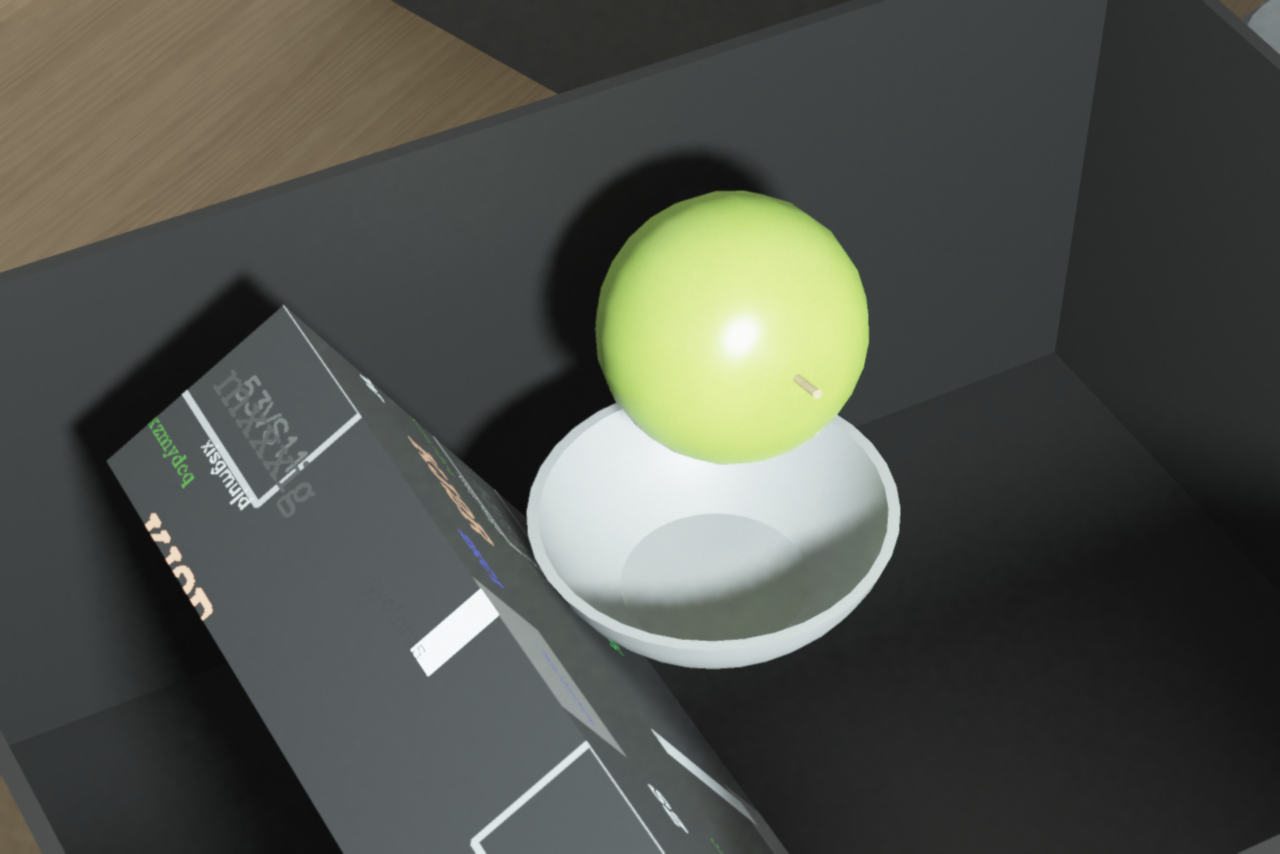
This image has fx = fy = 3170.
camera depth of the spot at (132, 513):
87 cm.
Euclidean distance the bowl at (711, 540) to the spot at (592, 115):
12 cm.
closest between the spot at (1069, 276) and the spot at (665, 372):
The spot at (665, 372).
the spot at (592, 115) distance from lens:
86 cm.
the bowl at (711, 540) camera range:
87 cm.
